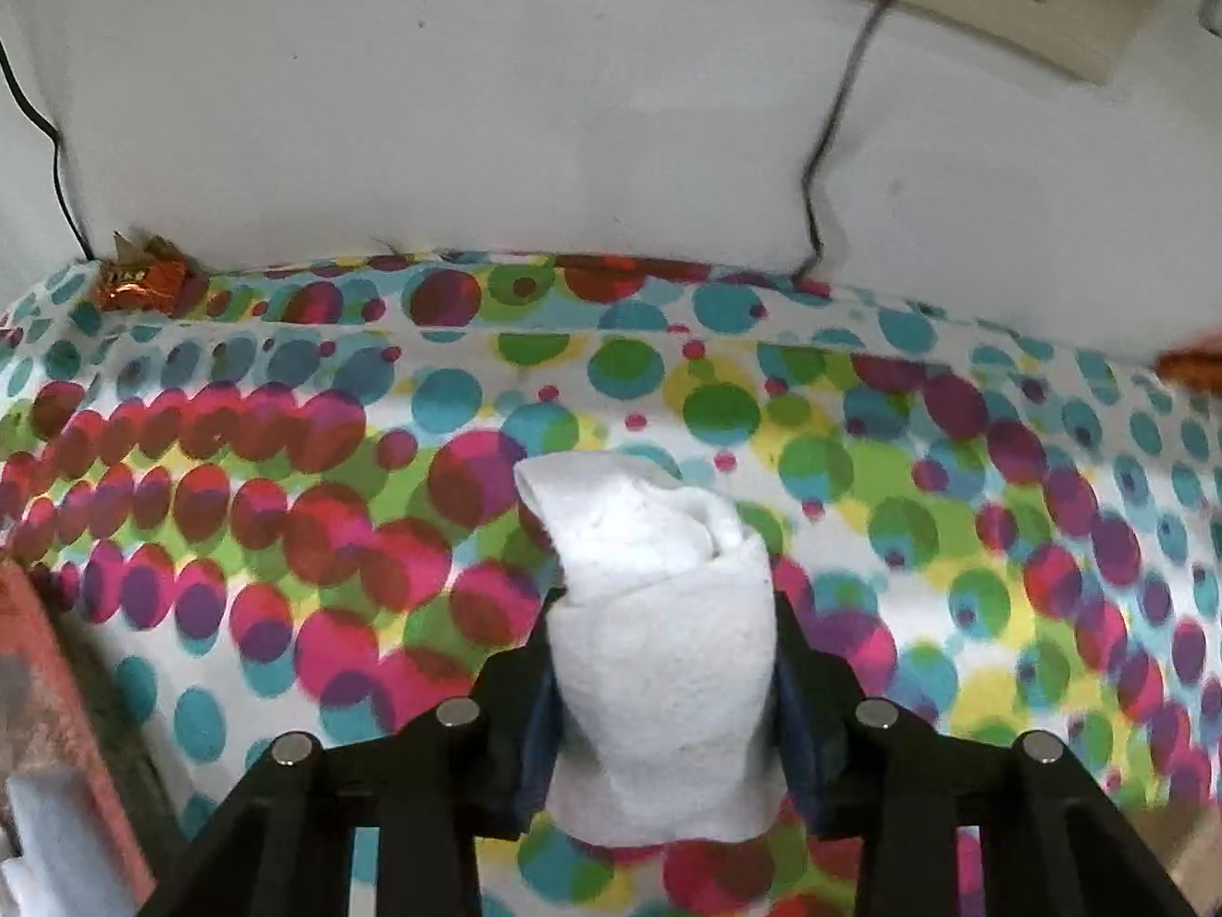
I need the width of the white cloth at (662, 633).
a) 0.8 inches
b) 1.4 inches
b

